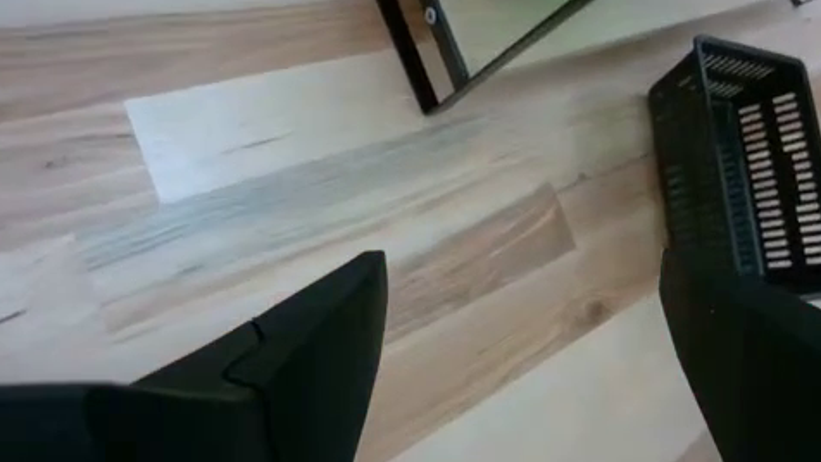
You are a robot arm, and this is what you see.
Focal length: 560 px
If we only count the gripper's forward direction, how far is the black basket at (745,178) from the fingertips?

Approximately 0.284 meters.

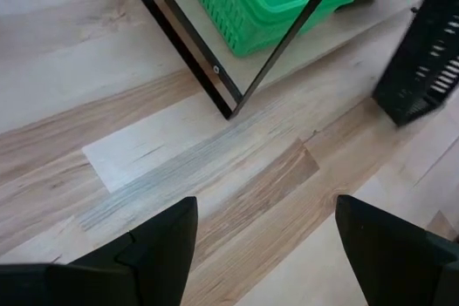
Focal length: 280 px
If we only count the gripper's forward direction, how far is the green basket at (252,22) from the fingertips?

Approximately 0.122 meters.

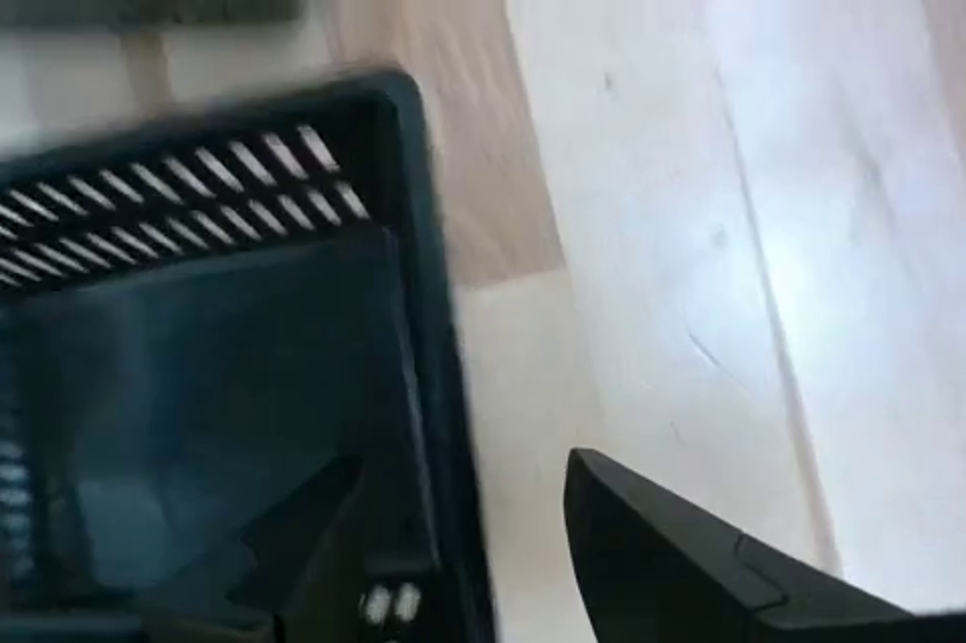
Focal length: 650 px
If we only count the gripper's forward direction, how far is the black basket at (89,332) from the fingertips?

Approximately 0.083 meters.

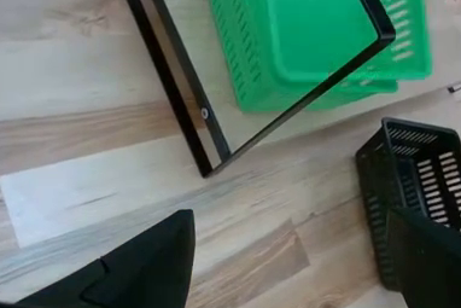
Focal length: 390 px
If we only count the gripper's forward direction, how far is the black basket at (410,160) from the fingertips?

Approximately 0.304 meters.

